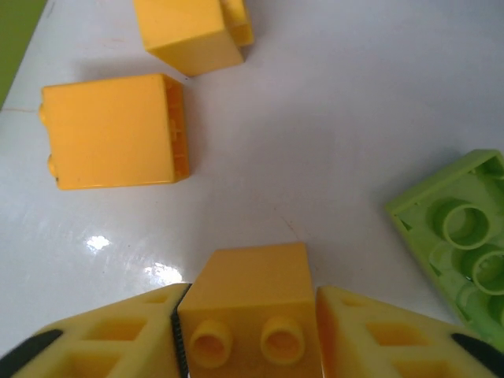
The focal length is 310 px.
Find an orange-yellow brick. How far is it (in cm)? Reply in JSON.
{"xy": [247, 310], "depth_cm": 6.8}
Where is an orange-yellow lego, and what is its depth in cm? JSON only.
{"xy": [116, 130], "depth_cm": 9.0}
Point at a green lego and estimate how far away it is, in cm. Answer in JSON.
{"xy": [449, 218], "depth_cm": 8.7}
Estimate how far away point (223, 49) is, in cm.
8.0
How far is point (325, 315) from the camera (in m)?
0.08
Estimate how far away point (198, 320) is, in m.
0.07
